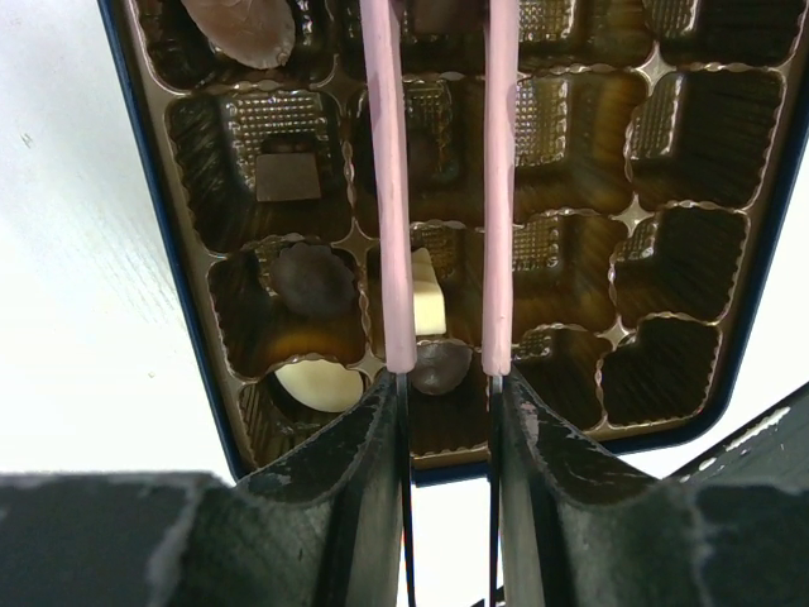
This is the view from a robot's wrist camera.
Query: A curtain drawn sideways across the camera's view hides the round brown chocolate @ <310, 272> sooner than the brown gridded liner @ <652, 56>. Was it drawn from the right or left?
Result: Left
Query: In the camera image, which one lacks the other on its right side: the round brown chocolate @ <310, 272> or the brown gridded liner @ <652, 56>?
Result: The brown gridded liner
